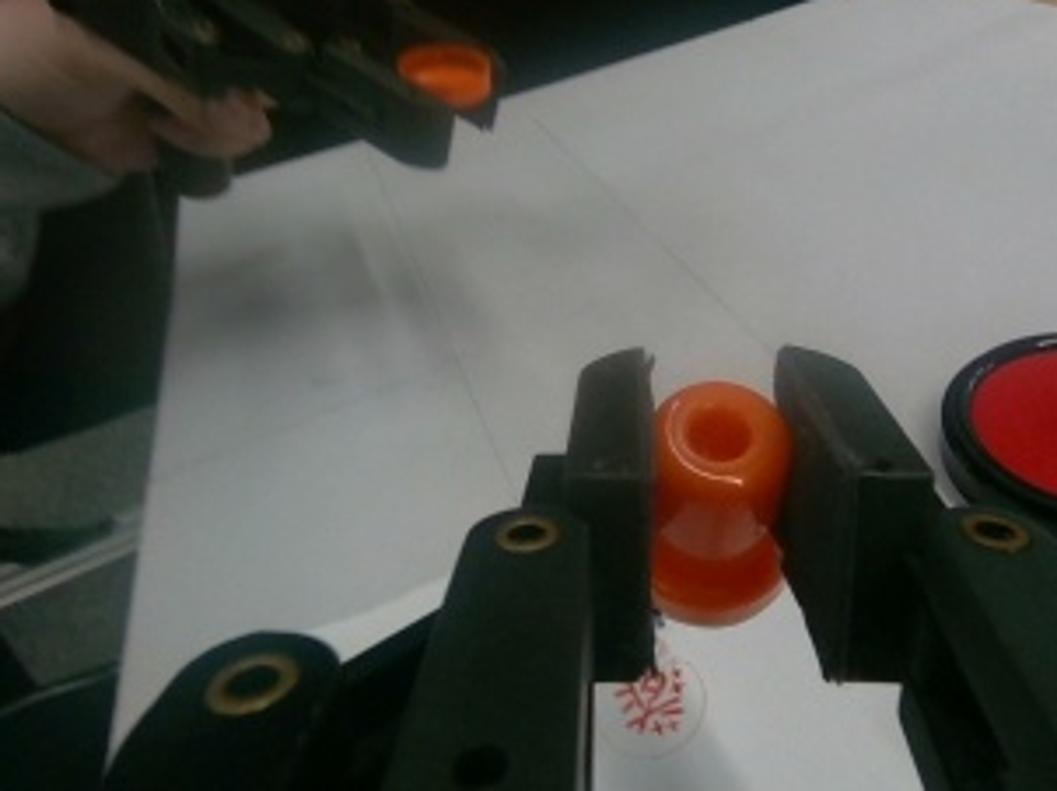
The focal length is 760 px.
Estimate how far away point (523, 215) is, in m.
0.35
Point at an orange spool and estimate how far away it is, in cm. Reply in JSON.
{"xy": [722, 428], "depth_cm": 9.6}
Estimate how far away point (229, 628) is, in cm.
19.6
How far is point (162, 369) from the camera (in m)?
0.30
